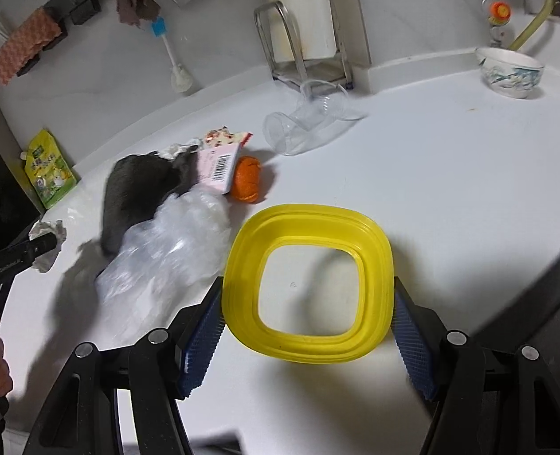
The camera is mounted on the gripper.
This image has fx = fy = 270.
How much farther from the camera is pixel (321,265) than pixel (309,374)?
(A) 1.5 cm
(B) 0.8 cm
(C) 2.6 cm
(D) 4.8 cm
(D) 4.8 cm

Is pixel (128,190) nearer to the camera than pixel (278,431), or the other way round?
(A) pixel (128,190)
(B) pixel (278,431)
(B) pixel (278,431)

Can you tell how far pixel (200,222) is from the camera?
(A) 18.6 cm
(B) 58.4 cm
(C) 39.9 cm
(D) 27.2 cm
(A) 18.6 cm

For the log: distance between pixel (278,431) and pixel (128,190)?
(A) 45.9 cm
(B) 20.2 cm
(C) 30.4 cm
(B) 20.2 cm

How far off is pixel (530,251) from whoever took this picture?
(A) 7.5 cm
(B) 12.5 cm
(B) 12.5 cm

